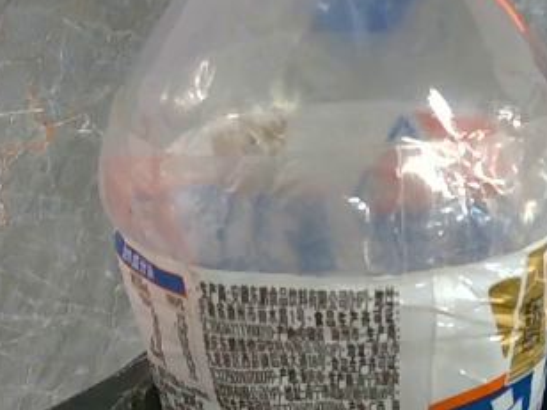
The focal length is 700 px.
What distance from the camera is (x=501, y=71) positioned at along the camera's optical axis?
0.268 feet

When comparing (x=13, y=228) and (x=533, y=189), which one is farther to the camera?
(x=13, y=228)

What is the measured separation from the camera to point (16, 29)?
1.292ft

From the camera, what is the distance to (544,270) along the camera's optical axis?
0.262 feet

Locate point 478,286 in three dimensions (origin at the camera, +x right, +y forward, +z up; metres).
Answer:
(0.023, 0.076, -0.009)

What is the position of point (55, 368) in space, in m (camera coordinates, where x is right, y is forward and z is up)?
(-0.109, 0.367, -0.084)

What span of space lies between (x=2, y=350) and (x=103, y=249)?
7.0 cm

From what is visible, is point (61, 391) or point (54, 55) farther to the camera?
point (54, 55)

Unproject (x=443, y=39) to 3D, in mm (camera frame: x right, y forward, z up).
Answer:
(20, 81, 19)

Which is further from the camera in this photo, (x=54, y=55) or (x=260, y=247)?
(x=54, y=55)

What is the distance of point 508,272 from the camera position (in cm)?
7.6

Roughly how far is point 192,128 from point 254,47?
0.039 ft

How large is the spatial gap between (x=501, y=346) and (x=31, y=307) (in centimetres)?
33.0

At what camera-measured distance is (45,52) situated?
0.392 meters

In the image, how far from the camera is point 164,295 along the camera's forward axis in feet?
0.277

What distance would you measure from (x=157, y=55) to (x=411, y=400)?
53mm

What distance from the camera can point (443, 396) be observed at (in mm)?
80

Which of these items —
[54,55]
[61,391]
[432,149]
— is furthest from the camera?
[54,55]

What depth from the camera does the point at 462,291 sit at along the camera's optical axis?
0.248 ft

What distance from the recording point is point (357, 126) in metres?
0.076

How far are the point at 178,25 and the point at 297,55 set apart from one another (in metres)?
0.019

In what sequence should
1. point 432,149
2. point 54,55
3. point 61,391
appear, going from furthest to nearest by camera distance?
point 54,55
point 61,391
point 432,149

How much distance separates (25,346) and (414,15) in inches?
13.12
